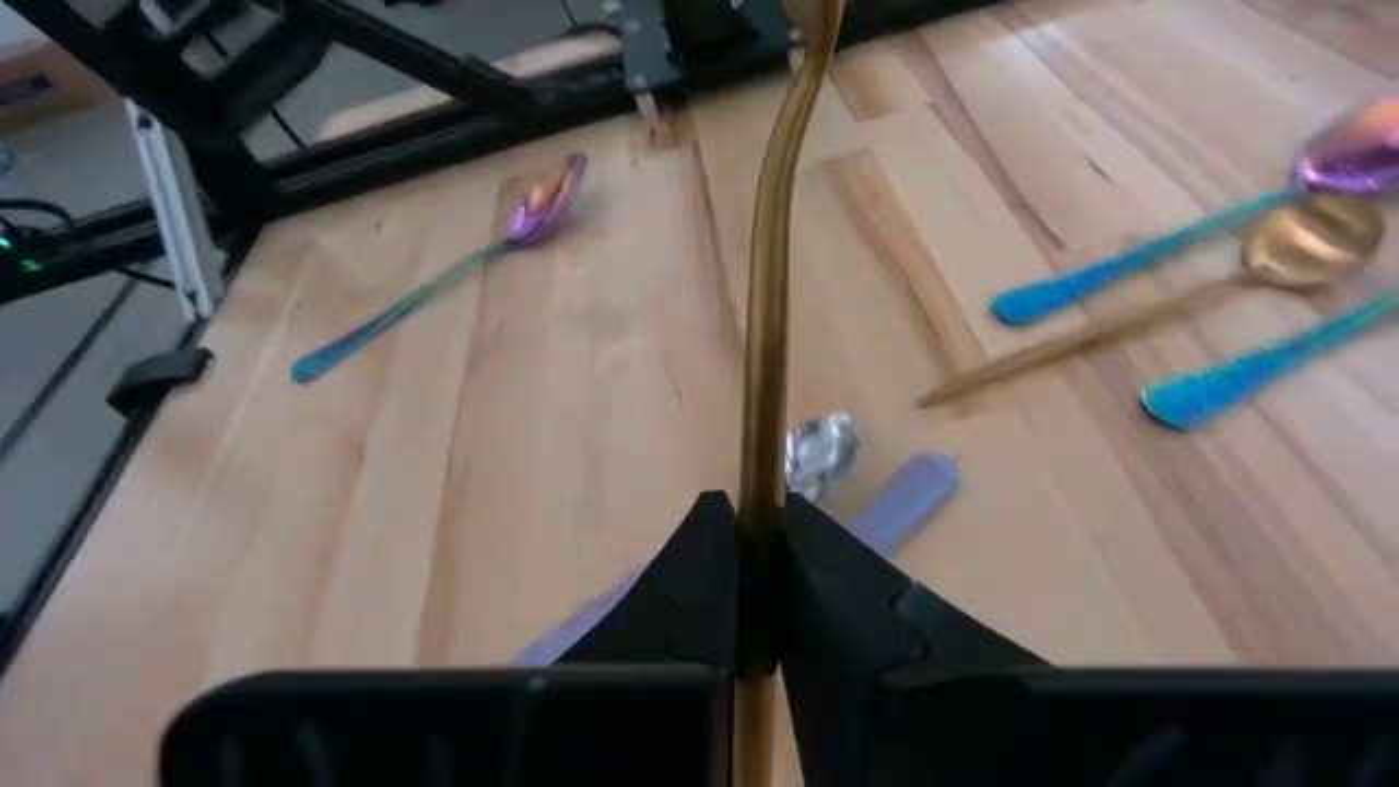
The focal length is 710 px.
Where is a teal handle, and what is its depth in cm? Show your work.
Location: (1188, 401)
Endpoints: (1149, 415), (1360, 334)
Apparent size = sqrt((1360 - 1149)**2 + (415 - 334)**2) = 226 px
True size ~ 8.1 cm
Depth = focal length * true size / apparent size = 710 * 8.1 / 226 = 25.4 cm
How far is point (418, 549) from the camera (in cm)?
28.9
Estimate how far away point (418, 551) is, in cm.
28.8
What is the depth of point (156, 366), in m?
0.42
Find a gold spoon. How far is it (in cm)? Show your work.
Location: (1314, 239)
Endpoints: (922, 398), (1380, 215)
Apparent size = sqrt((1380 - 922)**2 + (398 - 215)**2) = 493 px
True size ~ 17.5 cm
Depth = focal length * true size / apparent size = 710 * 17.5 / 493 = 25.2 cm
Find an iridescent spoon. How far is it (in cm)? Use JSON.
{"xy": [536, 215], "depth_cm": 41.5}
